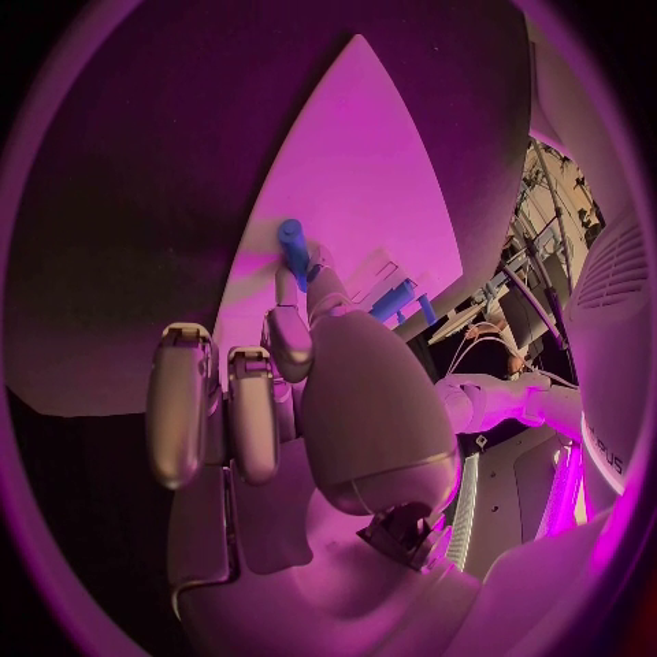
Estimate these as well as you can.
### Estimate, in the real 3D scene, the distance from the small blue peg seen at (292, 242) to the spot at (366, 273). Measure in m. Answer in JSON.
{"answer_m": 0.089}

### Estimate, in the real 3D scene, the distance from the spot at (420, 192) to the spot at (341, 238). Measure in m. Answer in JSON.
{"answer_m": 0.069}

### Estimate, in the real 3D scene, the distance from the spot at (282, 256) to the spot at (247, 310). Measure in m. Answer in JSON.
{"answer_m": 0.054}

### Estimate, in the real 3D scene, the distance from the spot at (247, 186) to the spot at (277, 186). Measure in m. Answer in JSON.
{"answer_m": 0.015}

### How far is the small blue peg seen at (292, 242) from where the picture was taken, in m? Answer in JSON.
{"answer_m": 0.099}

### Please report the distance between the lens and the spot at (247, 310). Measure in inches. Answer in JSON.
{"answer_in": 5.8}

